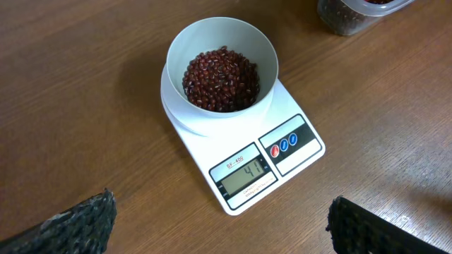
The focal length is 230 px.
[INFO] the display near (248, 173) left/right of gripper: right
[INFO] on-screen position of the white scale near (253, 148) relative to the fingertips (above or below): above
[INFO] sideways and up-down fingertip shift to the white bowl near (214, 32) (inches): left 0.6 and up 2.1
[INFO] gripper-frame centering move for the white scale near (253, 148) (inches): right 1.3 and down 3.0
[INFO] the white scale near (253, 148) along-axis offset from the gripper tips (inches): 6.8
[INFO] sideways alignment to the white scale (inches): right 1.3
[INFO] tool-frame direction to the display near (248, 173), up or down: down
